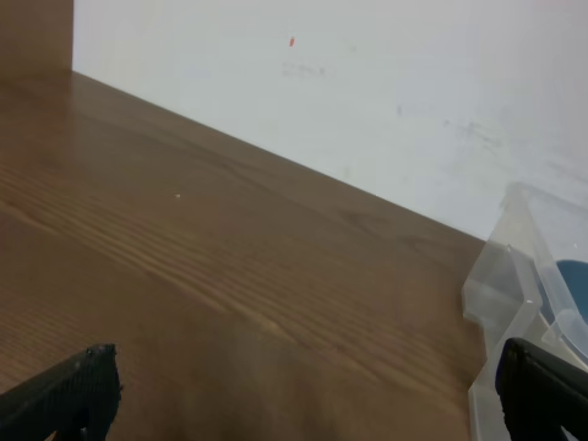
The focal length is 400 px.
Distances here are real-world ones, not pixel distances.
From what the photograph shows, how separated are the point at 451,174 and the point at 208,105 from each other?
0.388 meters

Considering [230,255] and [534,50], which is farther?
[534,50]

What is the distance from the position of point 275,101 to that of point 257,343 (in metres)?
0.402

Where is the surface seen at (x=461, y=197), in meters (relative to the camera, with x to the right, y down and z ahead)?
(0.250, -0.034, 0.589)

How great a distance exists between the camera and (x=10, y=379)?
0.235 metres

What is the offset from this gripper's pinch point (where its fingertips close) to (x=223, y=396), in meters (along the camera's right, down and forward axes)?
(-0.048, 0.084, 0.172)

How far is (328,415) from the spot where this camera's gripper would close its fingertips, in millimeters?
212

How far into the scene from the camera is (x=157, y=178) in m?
0.472

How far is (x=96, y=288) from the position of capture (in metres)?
0.310

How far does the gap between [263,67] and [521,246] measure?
1.397 feet

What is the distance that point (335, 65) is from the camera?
557mm

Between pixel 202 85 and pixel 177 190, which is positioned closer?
pixel 177 190

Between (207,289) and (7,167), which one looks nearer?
(207,289)

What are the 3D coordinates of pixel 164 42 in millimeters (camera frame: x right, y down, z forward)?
(-198, -273, 610)

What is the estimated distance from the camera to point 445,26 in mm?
499

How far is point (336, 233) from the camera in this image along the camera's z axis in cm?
49.1

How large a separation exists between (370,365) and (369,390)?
25 millimetres

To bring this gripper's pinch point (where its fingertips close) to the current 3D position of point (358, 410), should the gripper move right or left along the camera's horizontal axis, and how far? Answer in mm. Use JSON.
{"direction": "right", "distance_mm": 47}

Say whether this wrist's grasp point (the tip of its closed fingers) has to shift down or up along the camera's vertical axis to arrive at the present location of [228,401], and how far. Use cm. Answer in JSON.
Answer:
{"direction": "down", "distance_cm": 8.7}

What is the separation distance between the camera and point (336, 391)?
0.298 m

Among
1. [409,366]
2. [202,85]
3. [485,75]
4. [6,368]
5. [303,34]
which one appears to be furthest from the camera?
[202,85]

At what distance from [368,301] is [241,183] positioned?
231 millimetres

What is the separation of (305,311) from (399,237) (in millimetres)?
229

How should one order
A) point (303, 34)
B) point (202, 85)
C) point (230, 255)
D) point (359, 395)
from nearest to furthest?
point (359, 395) < point (230, 255) < point (303, 34) < point (202, 85)

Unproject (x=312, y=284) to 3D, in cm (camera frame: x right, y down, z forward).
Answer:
(1.9, 6.4, 39.4)

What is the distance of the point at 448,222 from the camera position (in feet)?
2.004

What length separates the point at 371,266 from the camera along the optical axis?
45.4 cm
